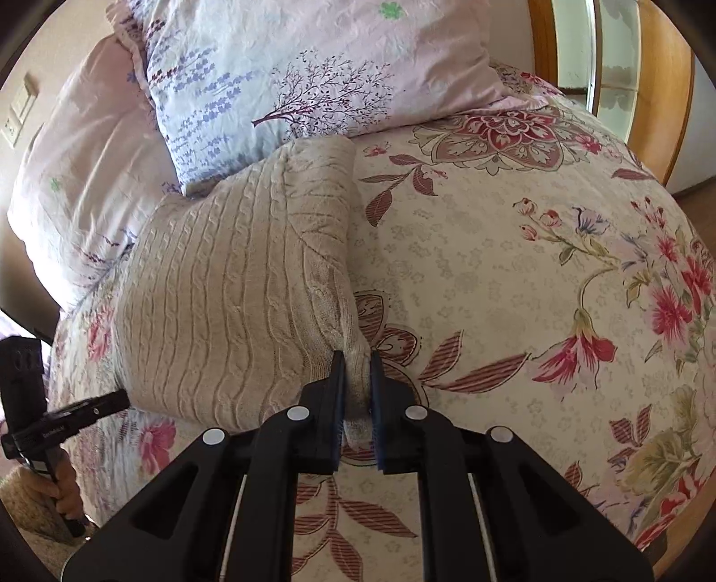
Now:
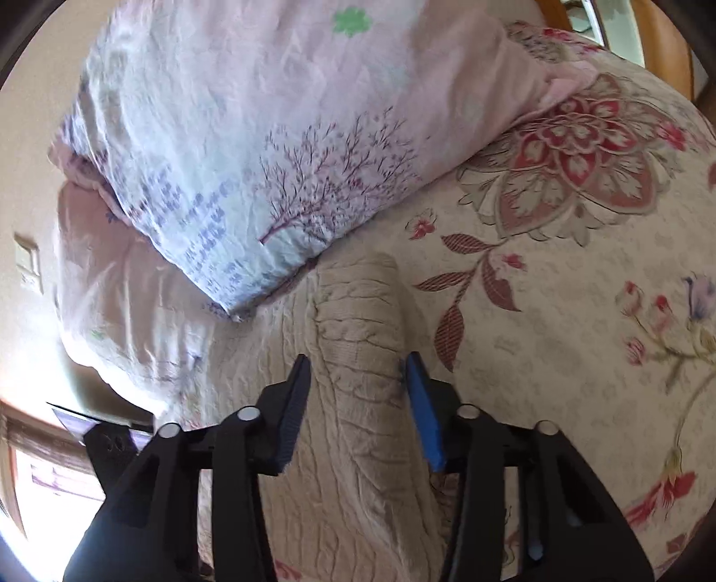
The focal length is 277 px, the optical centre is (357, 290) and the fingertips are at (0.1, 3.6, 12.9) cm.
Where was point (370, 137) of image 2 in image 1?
[367, 76]
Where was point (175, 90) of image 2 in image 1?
[256, 0]
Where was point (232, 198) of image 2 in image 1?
[253, 83]
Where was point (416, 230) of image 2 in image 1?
[372, 152]
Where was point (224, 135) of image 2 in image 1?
[273, 40]
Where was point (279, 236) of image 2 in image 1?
[270, 123]
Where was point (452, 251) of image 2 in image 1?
[394, 164]
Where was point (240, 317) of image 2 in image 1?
[194, 197]
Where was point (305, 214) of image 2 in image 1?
[298, 112]
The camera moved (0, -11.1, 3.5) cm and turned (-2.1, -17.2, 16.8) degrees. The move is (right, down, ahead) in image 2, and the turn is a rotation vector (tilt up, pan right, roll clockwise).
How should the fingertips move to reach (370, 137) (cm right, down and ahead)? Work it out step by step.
In image 1: (367, 76)
Lens distortion: too large to triangulate
Depth ≈ 15.3 cm
Right of the camera ≈ 0.8 cm
Down from the camera ≈ -9.5 cm
Offset = (right, down, depth) − fingertips = (0.8, -9.5, 15.3) − (0.1, 3.6, 12.9) = (0.7, -13.1, 2.4) cm
Between the fingers? no
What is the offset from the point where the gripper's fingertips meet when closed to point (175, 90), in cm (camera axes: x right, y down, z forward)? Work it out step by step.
In image 1: (256, 0)
Lens distortion: too large to triangulate
Depth ≈ 13.2 cm
Right of the camera ≈ -13.7 cm
Down from the camera ≈ -15.1 cm
Offset = (right, down, depth) − fingertips = (-13.7, -15.1, 13.2) − (0.1, 3.6, 12.9) = (-13.8, -18.7, 0.3) cm
Between the fingers? no
